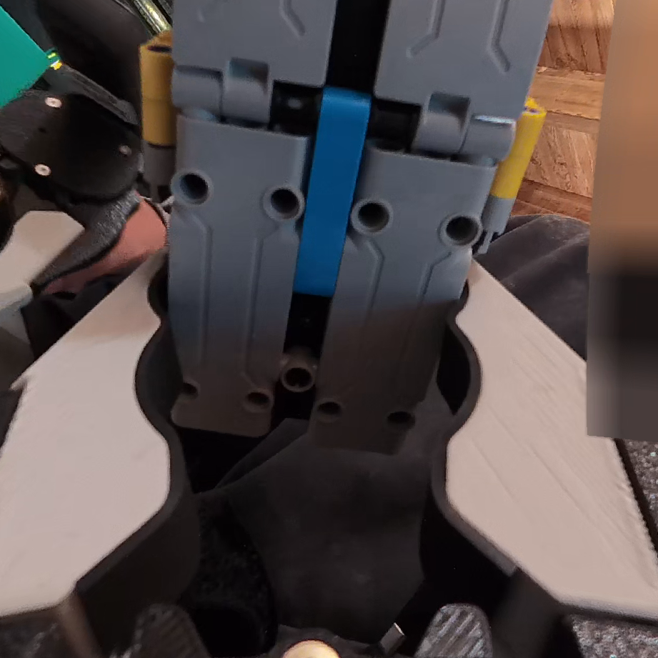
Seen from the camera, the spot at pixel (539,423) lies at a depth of 3.3 in.
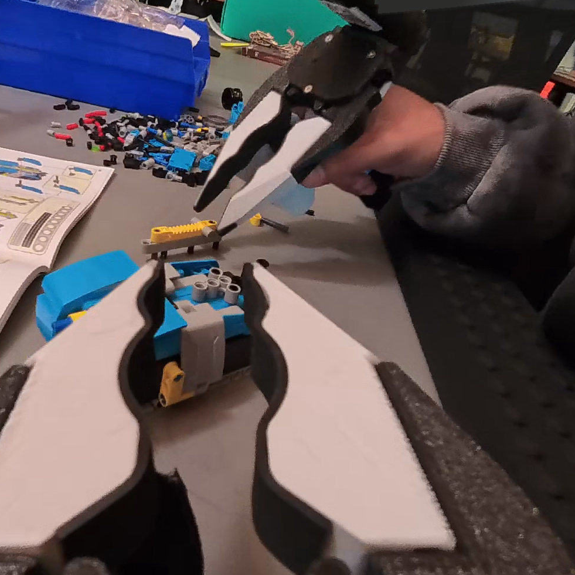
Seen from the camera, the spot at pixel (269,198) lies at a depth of 13.0 in.
